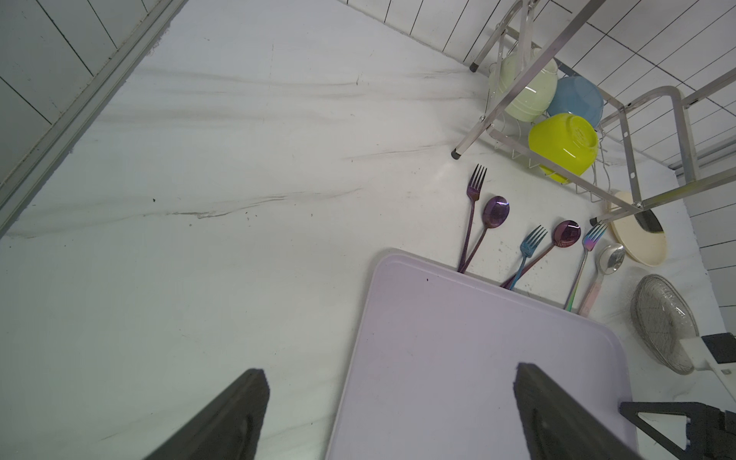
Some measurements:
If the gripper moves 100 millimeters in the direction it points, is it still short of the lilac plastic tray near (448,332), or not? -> yes
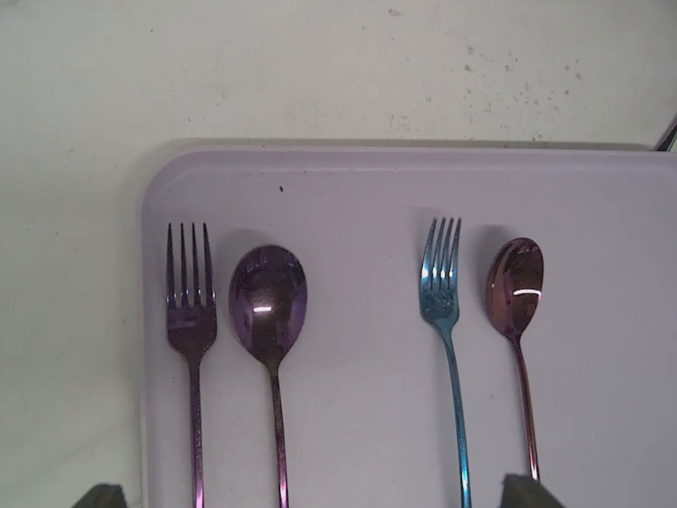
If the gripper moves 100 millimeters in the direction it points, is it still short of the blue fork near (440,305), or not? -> yes
